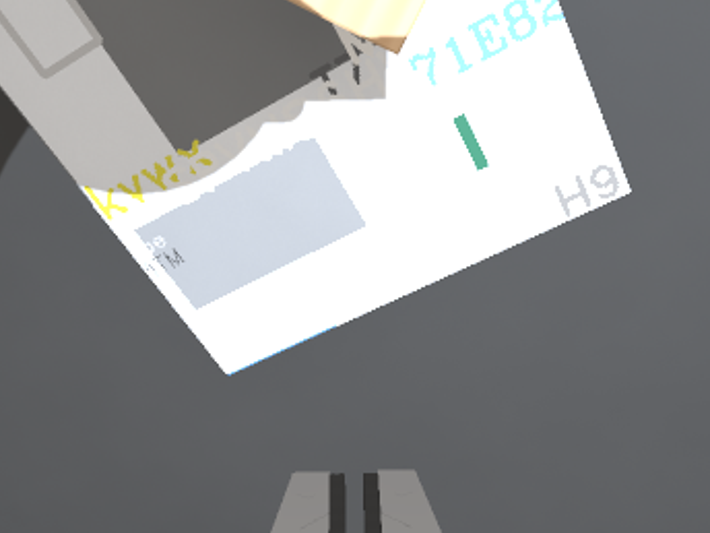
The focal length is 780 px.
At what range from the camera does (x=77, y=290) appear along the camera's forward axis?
238mm

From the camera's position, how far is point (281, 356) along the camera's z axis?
0.250 m

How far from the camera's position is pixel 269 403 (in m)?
0.260

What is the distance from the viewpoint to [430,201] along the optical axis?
197 mm

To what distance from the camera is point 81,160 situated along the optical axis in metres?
0.191

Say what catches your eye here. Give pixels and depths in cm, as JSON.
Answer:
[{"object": "book", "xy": [232, 81], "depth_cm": 18.2}]

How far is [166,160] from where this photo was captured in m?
0.191

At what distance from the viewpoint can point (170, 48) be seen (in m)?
0.178

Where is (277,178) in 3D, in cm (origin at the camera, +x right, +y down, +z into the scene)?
(-1.9, -2.1, 19.4)

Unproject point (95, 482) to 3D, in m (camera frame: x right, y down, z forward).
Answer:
(-0.095, 0.079, 0.278)

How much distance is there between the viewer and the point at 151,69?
0.592ft
